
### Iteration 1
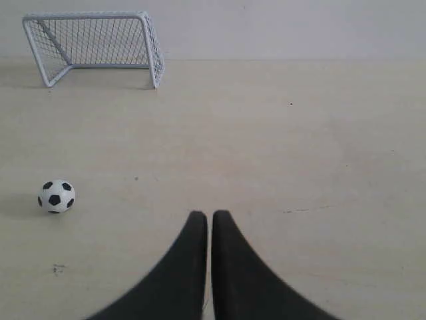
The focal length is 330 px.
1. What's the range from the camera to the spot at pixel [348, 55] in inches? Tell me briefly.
Looks like 25.2 in.
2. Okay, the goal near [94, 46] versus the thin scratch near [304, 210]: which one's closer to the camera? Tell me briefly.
That would be the thin scratch.

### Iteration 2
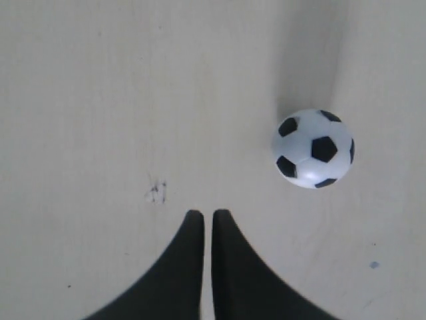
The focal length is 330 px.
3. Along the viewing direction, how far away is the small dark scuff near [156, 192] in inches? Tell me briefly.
The small dark scuff near [156, 192] sits about 6.6 in away.
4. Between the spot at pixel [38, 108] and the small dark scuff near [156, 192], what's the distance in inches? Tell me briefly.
About 2.7 in, straight-line.
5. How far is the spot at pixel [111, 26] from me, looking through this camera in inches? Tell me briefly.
The camera is 6.0 in from the spot at pixel [111, 26].
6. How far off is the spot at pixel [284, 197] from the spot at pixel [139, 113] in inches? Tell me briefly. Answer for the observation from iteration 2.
Around 3.4 in, point to point.
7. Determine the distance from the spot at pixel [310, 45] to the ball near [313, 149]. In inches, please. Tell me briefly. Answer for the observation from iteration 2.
About 2.2 in, straight-line.
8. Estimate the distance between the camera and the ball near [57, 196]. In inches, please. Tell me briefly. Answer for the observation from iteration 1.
13.0 in from the camera.
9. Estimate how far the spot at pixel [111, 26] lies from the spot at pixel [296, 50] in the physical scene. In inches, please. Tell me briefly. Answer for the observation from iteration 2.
Estimated: 3.5 in.
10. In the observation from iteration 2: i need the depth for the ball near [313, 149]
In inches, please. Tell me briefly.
5.3 in or so.
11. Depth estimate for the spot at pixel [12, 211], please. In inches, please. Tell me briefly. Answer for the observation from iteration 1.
About 14.0 in from the camera.
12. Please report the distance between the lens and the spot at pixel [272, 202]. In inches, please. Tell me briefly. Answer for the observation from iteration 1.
Estimated at 13.9 in.
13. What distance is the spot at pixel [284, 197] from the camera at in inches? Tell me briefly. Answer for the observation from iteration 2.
6.8 in.
